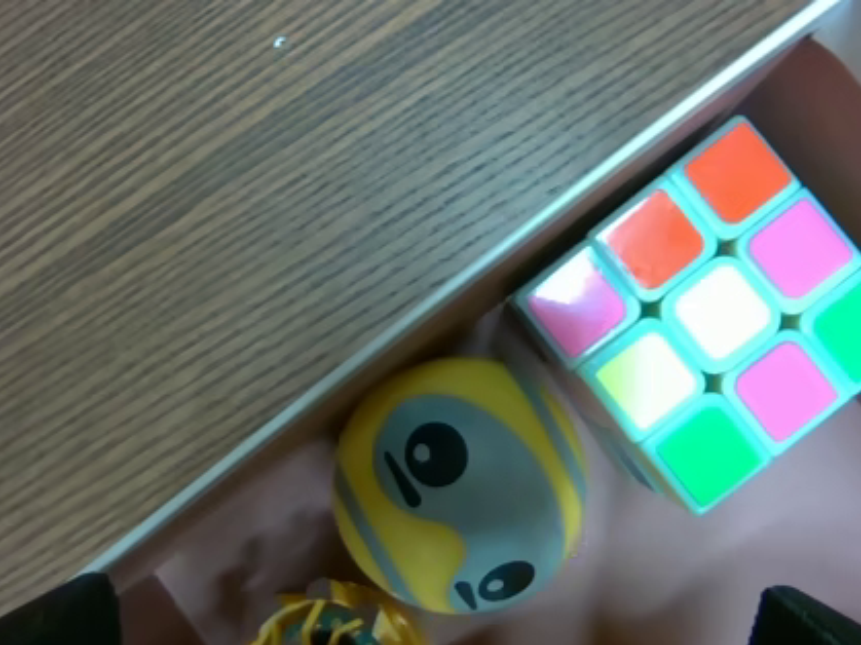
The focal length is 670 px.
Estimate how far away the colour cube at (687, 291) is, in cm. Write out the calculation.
Real span ~ 5.6 cm
Edge pixels: (621, 208), (803, 436)
Apparent span = sqrt((803 - 621)**2 + (436 - 208)**2) = 292 px
Depth = focal length * real span / apparent span = 670 * 5.6 / 292 = 12.8 cm
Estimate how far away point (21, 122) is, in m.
0.197
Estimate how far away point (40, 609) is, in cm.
7.9
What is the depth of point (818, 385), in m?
0.126
